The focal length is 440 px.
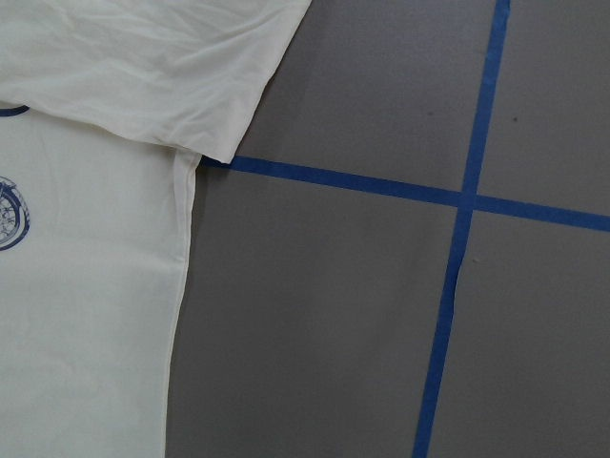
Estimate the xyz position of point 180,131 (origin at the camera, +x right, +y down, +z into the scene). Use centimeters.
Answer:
(-7.9, -6.0, 27.6)

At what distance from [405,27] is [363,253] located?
149mm

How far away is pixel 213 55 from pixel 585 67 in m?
0.240

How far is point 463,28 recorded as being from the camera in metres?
0.284

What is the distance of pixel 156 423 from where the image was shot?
0.295 metres

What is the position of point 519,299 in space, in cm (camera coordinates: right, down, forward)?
(13.9, 4.7, 28.7)

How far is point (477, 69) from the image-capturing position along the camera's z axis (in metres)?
0.285

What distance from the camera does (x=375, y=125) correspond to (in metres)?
0.287

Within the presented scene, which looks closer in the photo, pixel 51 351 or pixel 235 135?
pixel 235 135

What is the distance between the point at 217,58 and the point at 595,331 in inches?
11.87

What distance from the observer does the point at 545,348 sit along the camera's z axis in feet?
0.943

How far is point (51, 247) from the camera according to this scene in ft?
0.955

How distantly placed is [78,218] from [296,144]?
5.96 inches

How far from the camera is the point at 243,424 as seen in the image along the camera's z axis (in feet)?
0.966

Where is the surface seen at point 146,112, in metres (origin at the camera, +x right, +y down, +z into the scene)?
(-0.103, -0.074, 0.284)

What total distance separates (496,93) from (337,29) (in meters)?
0.110

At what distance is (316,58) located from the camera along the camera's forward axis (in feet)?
0.944

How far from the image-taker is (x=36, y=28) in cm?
28.9

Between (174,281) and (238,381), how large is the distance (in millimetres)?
79
